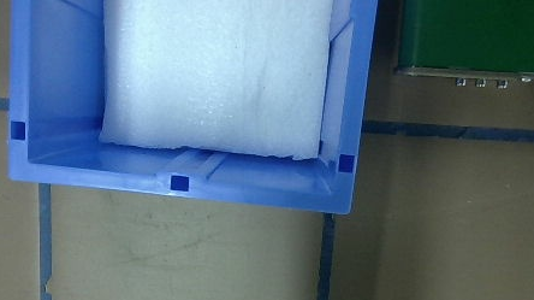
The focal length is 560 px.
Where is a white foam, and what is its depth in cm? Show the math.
Position in the image: (219, 7)
Endpoints: (105, 24), (327, 41)
Size in pixels = √((327 - 105)² + (41 - 24)²) = 223 px
Actual size ≈ 16.1 cm
Depth = focal length × actual size / size in pixels = 560 × 16.1 / 223 = 40.4 cm
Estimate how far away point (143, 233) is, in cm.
46.9
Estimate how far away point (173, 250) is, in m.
0.471
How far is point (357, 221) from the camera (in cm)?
46.5
